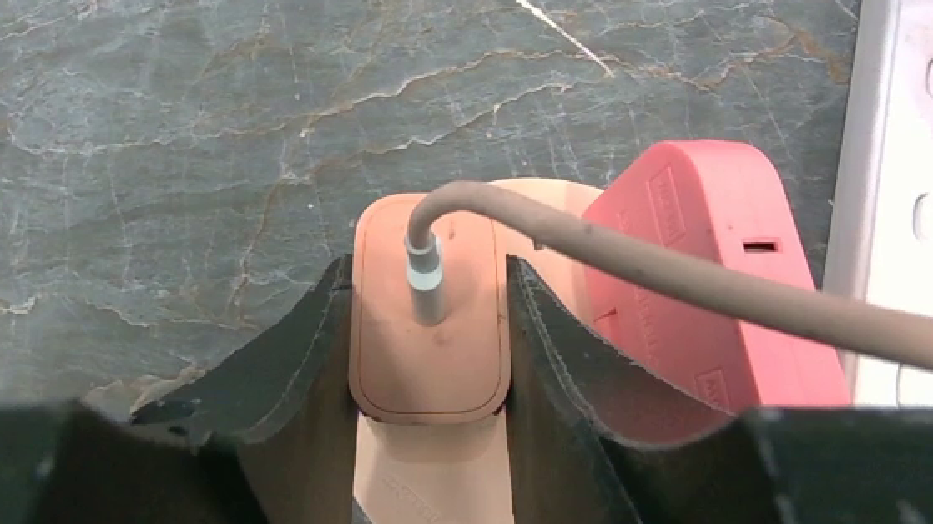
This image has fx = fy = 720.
Q: Viewed in portrait after an anticlockwise quarter-turn, does the white power strip located at (905,174) lie toward the bottom or top? Answer in JSON.
A: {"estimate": "top"}
Q: Would the peach plug located at (429,366) have to shift right in the image to move horizontally toward the white power strip located at (905,174)? Answer in JSON.
A: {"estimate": "yes"}
Q: If the items were listed from top to bottom as they appear in the image, would the white power strip located at (905,174) come before the peach plug located at (429,366)? Answer in JSON.
A: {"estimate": "yes"}
Q: If this photo were flipped upside down, would the white power strip located at (905,174) appear below the peach plug located at (429,366)? Answer in JSON.
A: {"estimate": "yes"}
